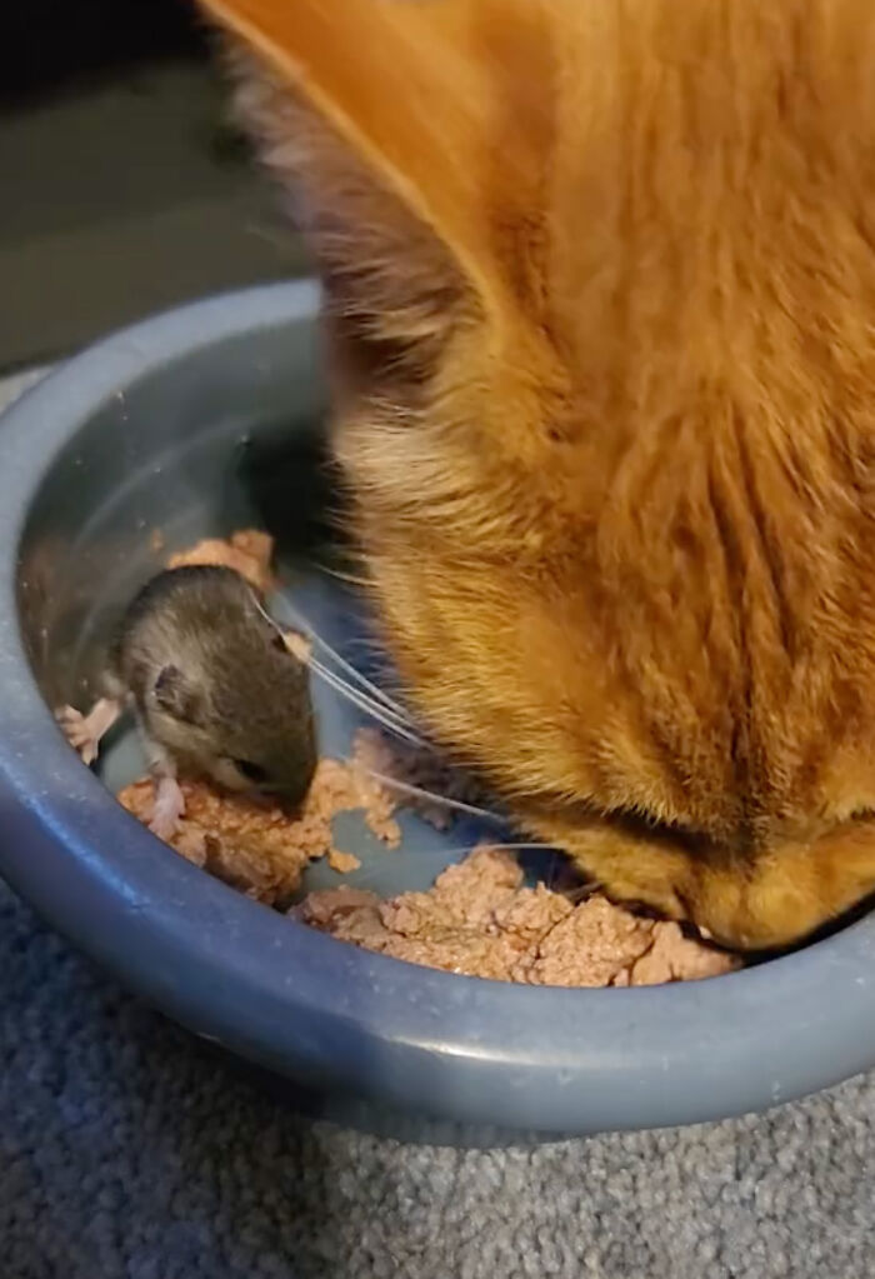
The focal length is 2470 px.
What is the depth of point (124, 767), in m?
0.47
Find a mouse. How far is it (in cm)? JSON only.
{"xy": [205, 690], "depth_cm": 43.9}
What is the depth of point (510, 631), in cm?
33.8
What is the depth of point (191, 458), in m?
0.47
